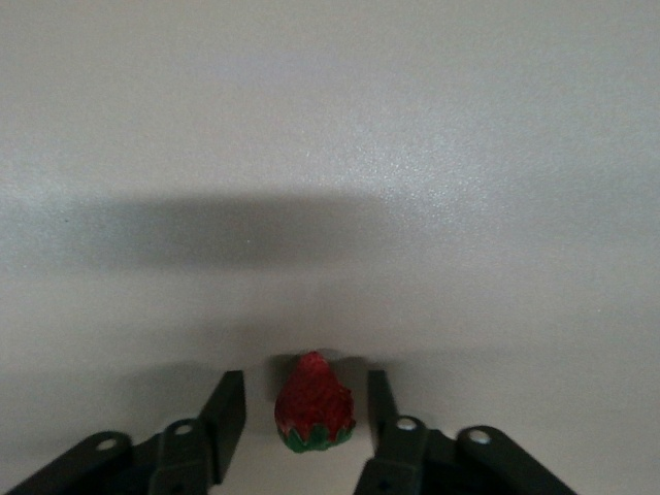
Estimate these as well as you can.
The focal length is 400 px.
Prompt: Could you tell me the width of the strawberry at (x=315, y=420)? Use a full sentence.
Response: A gripper closing on the strawberry at (x=315, y=420) needs an opening of about 30 mm.

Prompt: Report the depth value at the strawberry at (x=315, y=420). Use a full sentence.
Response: The camera sees the strawberry at (x=315, y=420) at a depth of 145 mm.

